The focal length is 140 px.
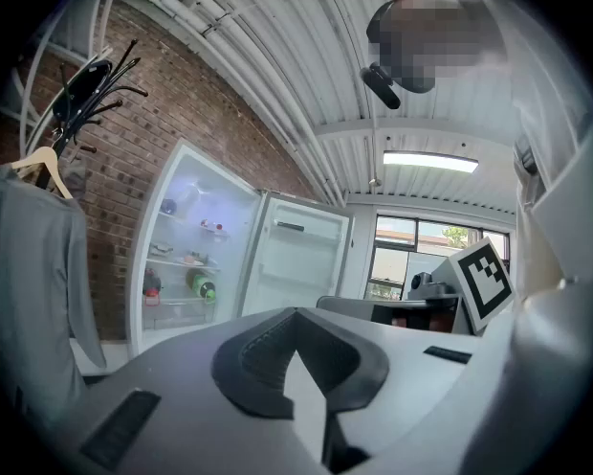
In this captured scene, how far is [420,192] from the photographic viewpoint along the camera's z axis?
2346 millimetres

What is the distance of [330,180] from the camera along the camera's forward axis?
7.437 ft

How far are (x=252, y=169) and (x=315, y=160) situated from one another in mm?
1042

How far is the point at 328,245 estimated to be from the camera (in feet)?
2.323

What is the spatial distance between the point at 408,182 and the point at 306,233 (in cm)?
277.1

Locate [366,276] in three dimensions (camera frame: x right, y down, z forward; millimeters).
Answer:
(1460, 809, 2769)

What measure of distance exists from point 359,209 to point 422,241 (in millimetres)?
1608

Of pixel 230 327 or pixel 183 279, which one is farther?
pixel 183 279

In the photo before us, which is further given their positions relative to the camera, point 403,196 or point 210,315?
point 403,196

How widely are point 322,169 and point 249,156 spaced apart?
135.0cm

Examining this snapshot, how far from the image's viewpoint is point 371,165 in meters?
2.129

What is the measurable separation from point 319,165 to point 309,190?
20.89 inches

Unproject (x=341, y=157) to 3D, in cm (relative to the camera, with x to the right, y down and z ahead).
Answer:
(75.0, -132.9, 215.5)

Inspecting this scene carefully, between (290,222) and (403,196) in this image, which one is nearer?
(290,222)

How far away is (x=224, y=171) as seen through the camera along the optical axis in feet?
1.830

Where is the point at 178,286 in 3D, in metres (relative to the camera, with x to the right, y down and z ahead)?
(-0.736, 0.307, 0.729)

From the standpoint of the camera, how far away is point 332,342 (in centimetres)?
6.7

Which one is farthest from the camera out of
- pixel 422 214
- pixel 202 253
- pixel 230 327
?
pixel 422 214

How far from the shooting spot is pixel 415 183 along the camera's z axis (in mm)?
2157

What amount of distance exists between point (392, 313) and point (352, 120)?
213.0 cm

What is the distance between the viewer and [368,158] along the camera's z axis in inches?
79.72

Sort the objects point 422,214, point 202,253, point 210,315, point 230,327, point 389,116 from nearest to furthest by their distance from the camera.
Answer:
point 230,327 < point 210,315 < point 202,253 < point 389,116 < point 422,214

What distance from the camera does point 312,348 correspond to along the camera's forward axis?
81 millimetres
